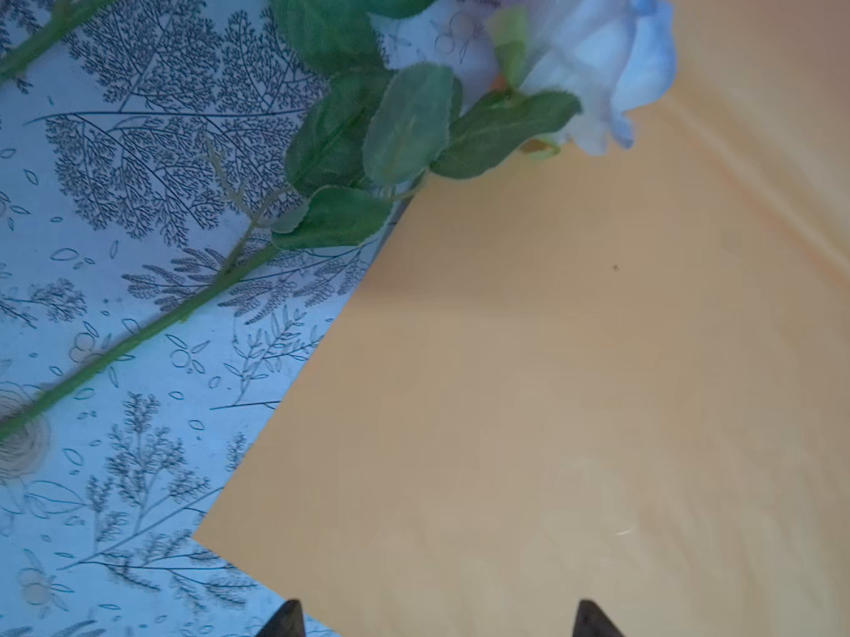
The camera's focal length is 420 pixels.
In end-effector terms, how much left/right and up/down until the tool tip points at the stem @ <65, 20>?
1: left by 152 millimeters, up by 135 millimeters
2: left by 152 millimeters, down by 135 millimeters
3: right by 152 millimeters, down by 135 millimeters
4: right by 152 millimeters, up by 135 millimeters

1

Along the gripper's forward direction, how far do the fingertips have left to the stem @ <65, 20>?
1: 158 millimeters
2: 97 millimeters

1

